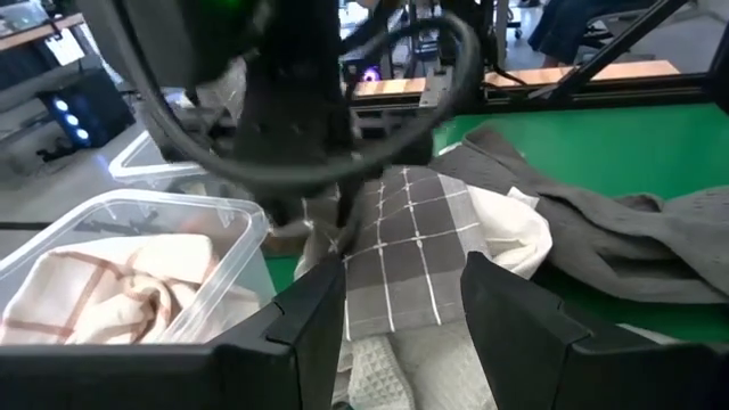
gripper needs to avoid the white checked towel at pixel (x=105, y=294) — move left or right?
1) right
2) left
1
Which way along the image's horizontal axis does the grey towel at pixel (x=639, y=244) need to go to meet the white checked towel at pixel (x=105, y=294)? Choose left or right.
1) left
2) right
1
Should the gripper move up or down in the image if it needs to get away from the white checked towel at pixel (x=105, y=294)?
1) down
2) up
2
